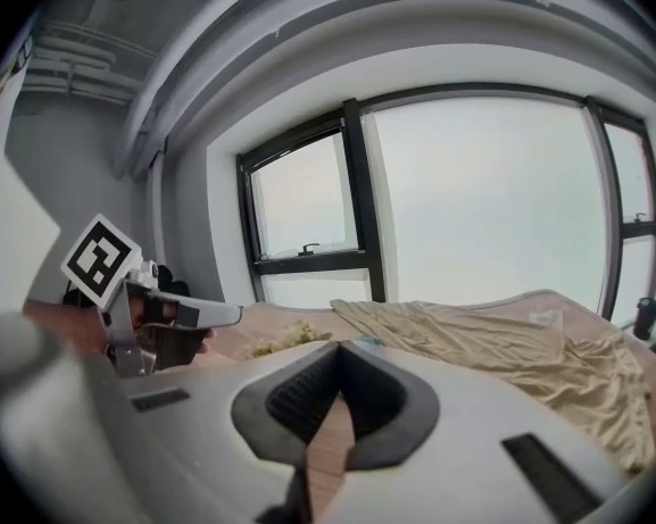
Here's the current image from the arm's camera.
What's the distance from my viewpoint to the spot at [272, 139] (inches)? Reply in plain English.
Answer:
The distance from the camera to the spot at [272, 139] is 39.8 in.
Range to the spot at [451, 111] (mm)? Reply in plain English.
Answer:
The z-distance from the camera to the spot at [451, 111] is 603 mm.
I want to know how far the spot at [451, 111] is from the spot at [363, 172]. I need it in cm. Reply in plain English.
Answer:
A straight line from the spot at [451, 111] to the spot at [363, 172] would be 63.1 cm long.
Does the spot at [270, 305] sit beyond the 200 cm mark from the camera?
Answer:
no
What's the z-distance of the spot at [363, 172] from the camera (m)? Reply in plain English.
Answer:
The spot at [363, 172] appears at a camera distance of 0.793 m.
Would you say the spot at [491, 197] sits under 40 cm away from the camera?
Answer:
no
